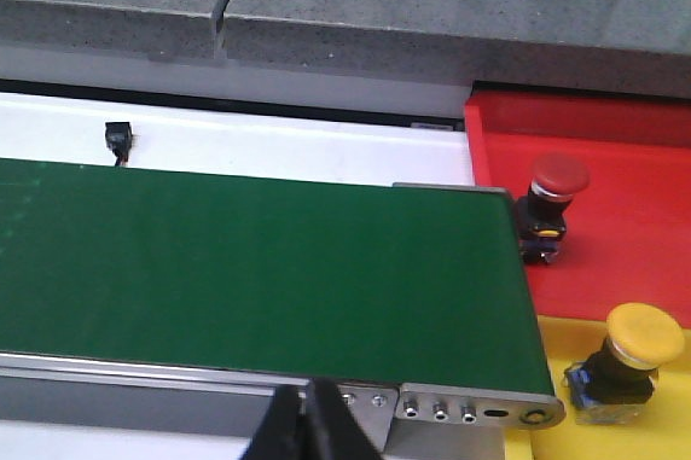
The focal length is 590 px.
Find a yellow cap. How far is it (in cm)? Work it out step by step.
Location: (645, 335)
Edge pixels: (632, 304), (658, 365)
Apparent size = √((658 - 632)² + (365 - 304)²) = 66 px
Actual size ≈ 3.5 cm
Depth = focal length × actual size / apparent size = 590 × 3.5 / 66 = 31.3 cm
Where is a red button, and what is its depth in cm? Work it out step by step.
Location: (559, 173)
Edge pixels: (533, 173), (587, 173)
Apparent size = 587 - 533 = 54 px
Actual size ≈ 3.4 cm
Depth = focal length × actual size / apparent size = 590 × 3.4 / 54 = 37.1 cm
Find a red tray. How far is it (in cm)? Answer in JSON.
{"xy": [626, 248], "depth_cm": 45.6}
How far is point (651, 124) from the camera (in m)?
0.525
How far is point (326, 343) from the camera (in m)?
0.307
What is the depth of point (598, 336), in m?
0.373
